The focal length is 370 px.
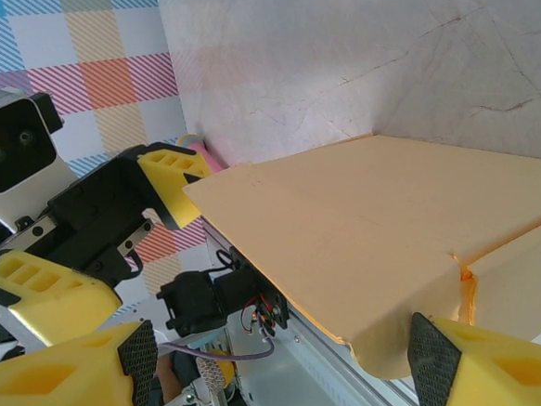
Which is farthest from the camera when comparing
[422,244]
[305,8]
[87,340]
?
[305,8]

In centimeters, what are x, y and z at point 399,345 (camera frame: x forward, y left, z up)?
(9.4, -3.3, -3.7)

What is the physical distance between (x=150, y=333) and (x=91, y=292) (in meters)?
0.08

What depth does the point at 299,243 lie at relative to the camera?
0.405 feet

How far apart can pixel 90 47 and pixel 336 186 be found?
0.70m

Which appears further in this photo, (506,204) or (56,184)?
(56,184)

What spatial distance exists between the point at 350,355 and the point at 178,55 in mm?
562

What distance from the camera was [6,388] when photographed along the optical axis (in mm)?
63

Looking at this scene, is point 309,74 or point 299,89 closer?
point 309,74

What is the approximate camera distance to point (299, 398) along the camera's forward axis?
1.948ft

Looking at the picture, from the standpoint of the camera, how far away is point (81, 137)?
2.356ft

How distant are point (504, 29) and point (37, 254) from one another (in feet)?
0.90

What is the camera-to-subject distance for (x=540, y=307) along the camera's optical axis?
12.2 centimetres

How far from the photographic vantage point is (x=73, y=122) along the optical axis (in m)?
0.71

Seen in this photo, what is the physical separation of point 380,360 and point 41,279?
0.15 meters

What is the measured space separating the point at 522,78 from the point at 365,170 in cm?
8.1

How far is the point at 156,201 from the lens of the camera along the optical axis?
25.3 centimetres

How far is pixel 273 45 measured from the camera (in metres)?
0.35

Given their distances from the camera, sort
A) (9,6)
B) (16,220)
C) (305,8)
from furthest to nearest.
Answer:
(9,6) > (305,8) > (16,220)

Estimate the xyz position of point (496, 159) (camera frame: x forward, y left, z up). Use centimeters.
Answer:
(17.4, -11.0, 2.1)

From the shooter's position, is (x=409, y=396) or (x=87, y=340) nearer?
(x=87, y=340)

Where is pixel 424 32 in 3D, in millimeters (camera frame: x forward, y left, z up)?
(201, -86, 96)

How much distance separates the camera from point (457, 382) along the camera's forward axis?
6.8cm
